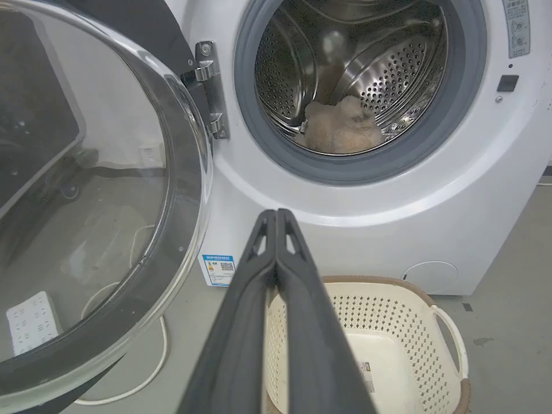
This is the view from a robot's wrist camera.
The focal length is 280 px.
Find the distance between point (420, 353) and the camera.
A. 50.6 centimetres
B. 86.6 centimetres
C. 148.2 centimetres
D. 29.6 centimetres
A. 50.6 centimetres
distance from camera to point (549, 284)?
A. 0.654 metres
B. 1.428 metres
A. 0.654 metres
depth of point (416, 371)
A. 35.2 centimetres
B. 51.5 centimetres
B. 51.5 centimetres
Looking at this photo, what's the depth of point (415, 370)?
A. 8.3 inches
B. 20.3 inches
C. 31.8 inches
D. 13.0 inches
B. 20.3 inches
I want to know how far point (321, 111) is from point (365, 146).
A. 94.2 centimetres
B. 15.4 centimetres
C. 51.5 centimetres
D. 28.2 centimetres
B. 15.4 centimetres
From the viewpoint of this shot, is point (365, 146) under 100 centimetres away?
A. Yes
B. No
A. Yes
